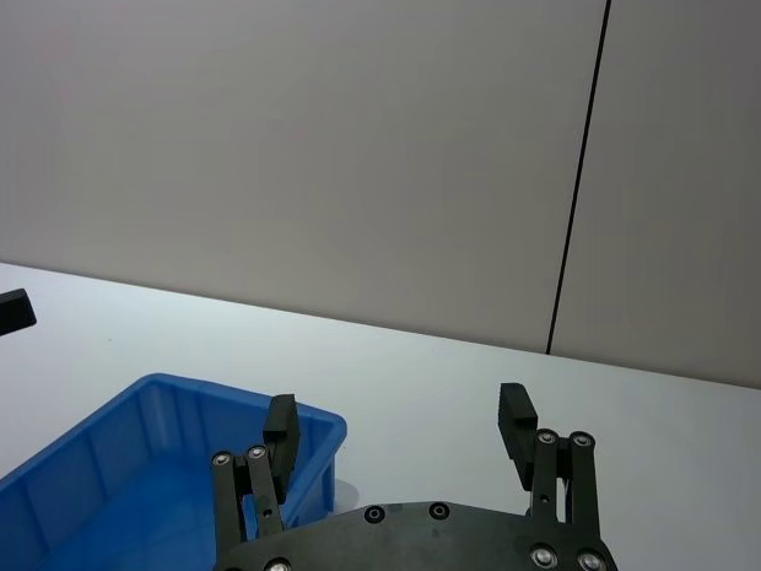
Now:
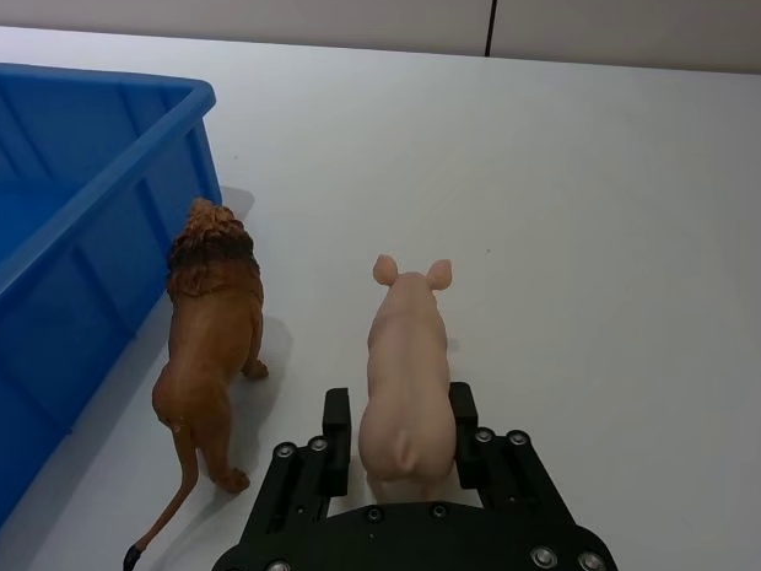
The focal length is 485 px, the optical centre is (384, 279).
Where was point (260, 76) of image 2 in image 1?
[364, 360]
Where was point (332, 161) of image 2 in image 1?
[421, 459]
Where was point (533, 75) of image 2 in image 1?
[588, 377]
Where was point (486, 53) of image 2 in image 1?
[547, 350]
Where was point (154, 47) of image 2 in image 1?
[282, 321]
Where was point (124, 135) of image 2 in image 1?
hidden
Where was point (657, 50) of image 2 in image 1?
[697, 363]
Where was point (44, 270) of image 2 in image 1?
out of view
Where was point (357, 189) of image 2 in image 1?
[442, 493]
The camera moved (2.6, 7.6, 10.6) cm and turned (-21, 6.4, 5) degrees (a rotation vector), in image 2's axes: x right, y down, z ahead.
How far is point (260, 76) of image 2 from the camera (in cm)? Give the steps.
Match in image 1: (364, 360)
Lens distortion: small
Without the rotation = (364, 360) rotated by (21, -6.4, -5) degrees = (308, 184)
Shift in y = 184 − 76 = 108 px
Pixels from centre = 184 − 279 = -95 px
Depth = (focal length × move down − pixels from centre × move ahead) / shift = (485 × 7.6 − (-95) × 10.6) / 108 = (3686 − (-1007)) / 108 = 4693 / 108 = 43.5 cm
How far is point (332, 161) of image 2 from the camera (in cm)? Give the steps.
Match in image 1: (421, 459)
Lens distortion: small
Without the rotation = (421, 459) rotated by (21, -6.4, -5) degrees = (373, 272)
Shift in y = 272 − 161 = 111 px
Pixels from centre = 272 − 279 = -7 px
Depth = (focal length × move down − pixels from centre × move ahead) / shift = (485 × 7.6 − (-7) × 10.6) / 111 = (3686 − (-74.2)) / 111 = 3760.2 / 111 = 33.9 cm
